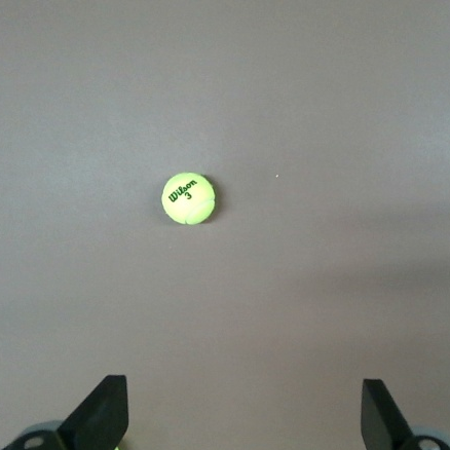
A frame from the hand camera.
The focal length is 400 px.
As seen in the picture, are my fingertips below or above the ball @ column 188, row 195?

below

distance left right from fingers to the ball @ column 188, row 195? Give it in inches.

left 3.7 inches

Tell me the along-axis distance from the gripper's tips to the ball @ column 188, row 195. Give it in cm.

approx. 34.7 centimetres

